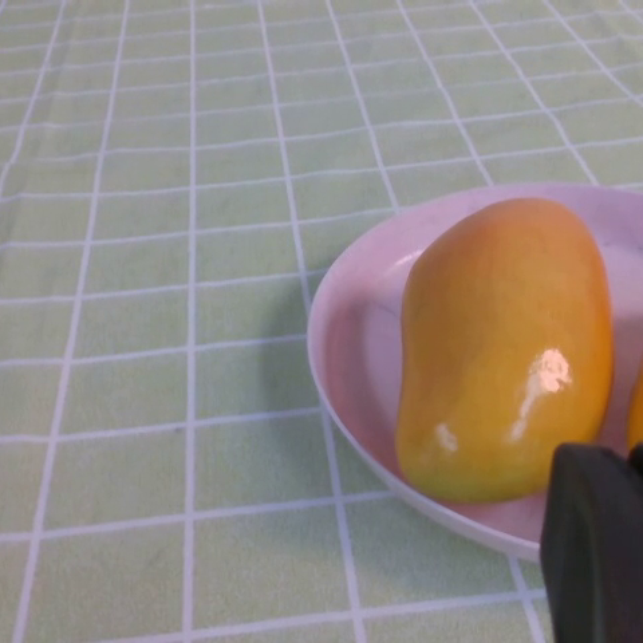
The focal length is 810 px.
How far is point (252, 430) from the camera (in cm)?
28.7
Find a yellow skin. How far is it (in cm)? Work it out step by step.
Position in the image: (505, 324)
Opposite edges: (403, 345), (613, 356)
Size in the image = sqrt((613 - 403)**2 + (356 - 345)**2) = 210 px
Actual size ~ 6.3 cm
Distance = focal length * actual size / size in the image = 810 * 6.3 / 210 = 24.3 cm
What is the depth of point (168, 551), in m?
0.25
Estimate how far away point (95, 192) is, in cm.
41.2
